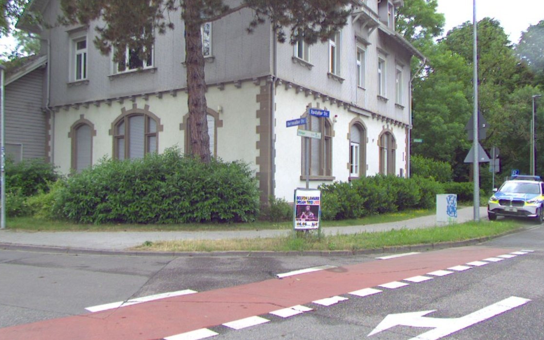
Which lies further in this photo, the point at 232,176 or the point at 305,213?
the point at 232,176

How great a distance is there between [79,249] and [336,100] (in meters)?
13.4

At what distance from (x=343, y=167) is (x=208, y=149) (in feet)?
28.2

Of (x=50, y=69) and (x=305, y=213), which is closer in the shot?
(x=305, y=213)

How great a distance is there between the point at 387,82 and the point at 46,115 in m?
17.8

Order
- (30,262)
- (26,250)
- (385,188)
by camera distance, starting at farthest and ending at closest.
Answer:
(385,188) → (26,250) → (30,262)

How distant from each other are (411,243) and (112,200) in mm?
7899

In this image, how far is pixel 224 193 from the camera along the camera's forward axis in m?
13.7

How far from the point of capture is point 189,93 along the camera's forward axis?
1446 cm

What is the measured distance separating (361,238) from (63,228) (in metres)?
7.90

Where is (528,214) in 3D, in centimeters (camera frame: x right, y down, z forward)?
(954, 161, 1869)

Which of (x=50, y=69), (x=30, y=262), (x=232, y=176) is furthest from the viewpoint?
(x=50, y=69)

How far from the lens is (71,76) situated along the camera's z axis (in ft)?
71.7

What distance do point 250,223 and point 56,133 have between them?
44.4 ft

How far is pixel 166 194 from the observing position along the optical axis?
13.2 metres

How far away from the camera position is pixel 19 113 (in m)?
22.0

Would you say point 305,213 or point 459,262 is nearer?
point 459,262

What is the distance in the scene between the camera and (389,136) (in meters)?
27.6

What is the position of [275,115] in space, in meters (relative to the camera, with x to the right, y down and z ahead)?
(0.09, -1.81, 16.68)

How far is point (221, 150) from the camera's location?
17350 millimetres

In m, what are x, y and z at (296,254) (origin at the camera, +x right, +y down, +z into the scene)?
(0.50, 1.69, 10.04)

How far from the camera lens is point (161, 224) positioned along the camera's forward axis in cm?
1307

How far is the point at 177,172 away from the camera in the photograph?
13.8 m
